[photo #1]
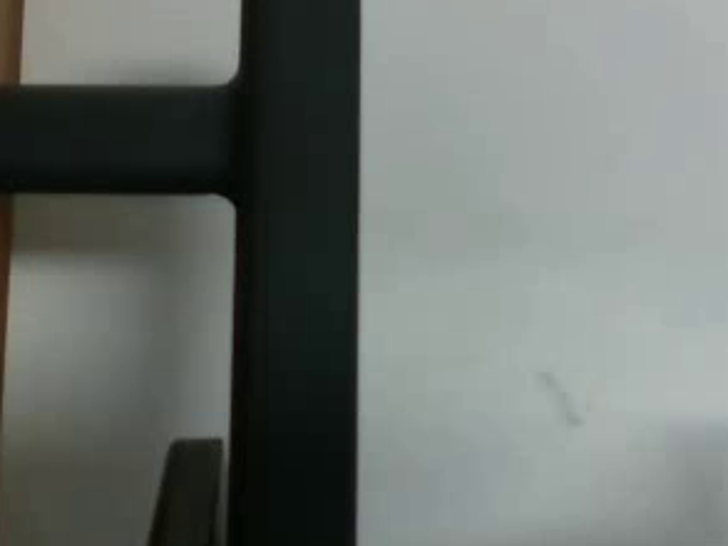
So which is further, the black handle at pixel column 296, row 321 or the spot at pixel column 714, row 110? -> spot at pixel column 714, row 110
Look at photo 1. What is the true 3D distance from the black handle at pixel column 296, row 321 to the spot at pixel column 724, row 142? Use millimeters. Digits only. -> 108
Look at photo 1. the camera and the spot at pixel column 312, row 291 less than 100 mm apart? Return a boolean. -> false
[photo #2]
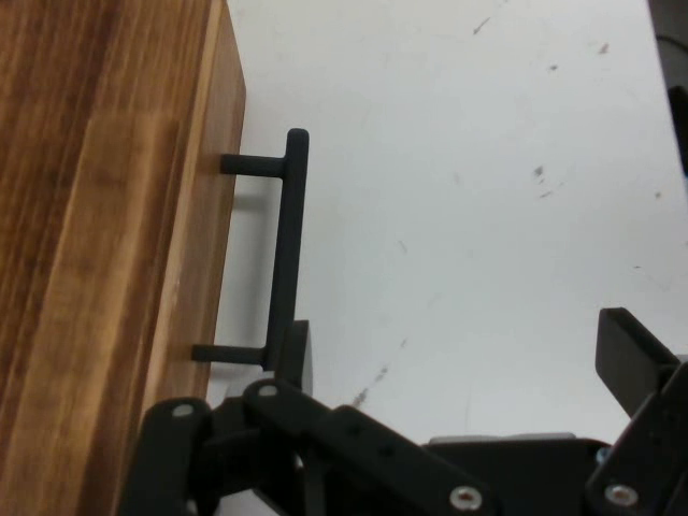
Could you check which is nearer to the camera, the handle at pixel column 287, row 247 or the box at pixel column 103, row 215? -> box
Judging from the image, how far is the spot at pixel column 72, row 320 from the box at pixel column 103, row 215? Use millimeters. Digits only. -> 55
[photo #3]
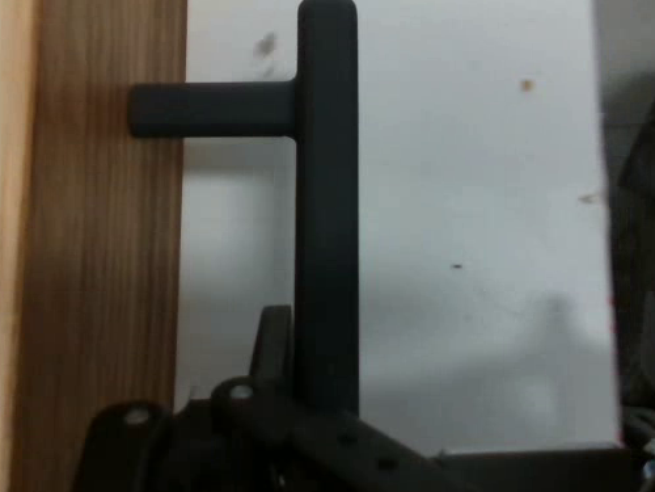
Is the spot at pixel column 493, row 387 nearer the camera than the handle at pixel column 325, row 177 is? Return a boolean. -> false
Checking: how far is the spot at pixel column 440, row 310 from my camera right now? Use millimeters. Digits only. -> 239
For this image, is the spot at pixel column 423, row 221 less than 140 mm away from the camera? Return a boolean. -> false
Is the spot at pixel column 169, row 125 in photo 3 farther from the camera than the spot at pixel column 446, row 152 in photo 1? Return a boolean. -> false
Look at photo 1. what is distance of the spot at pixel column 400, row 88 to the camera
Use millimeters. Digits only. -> 246
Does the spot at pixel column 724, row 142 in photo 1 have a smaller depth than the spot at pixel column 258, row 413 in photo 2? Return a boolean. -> false
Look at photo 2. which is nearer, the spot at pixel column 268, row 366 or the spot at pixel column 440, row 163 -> spot at pixel column 268, row 366
